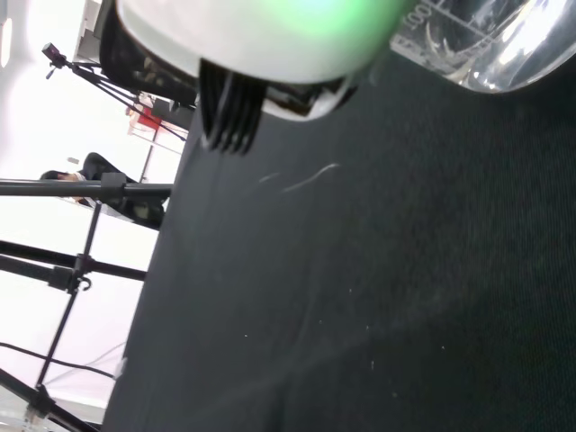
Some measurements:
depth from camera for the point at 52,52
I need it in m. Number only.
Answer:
3.396
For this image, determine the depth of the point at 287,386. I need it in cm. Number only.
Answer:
21.3
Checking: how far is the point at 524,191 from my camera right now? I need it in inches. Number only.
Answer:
5.2
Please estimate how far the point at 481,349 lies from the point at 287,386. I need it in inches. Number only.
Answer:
4.1
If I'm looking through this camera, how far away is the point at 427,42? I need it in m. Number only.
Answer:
0.138
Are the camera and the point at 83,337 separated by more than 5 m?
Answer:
No
